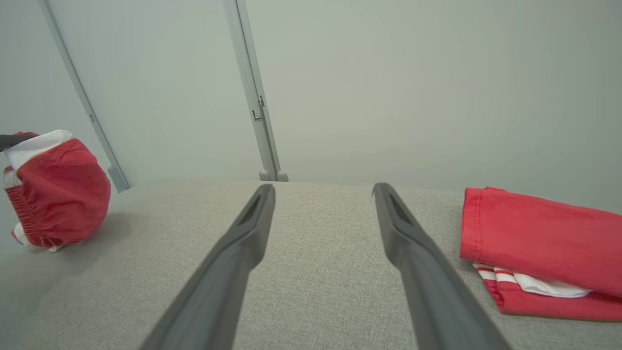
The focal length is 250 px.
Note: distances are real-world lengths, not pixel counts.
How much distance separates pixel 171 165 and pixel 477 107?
1069 mm

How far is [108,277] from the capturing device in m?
0.305

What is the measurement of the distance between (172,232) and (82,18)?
103.9 centimetres

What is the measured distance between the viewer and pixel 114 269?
0.316 meters

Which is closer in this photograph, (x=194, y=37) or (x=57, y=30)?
(x=194, y=37)

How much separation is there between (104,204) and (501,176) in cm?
75.6

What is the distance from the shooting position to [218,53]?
0.733m

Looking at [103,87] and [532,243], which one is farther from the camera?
[103,87]

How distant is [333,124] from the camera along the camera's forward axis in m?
0.684

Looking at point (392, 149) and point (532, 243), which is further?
point (392, 149)

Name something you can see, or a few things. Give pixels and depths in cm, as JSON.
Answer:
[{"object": "garment", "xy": [58, 192], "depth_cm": 31.1}]

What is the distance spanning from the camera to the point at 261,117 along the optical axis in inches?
30.38

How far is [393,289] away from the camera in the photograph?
228 millimetres

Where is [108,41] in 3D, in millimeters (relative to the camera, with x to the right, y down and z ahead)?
(-720, -475, 882)

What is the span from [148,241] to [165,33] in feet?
2.317

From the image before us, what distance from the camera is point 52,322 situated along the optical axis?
26.4 centimetres

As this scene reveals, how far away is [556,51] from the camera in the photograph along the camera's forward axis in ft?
1.389

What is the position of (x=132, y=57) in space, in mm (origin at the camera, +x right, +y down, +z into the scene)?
(-617, -408, 870)
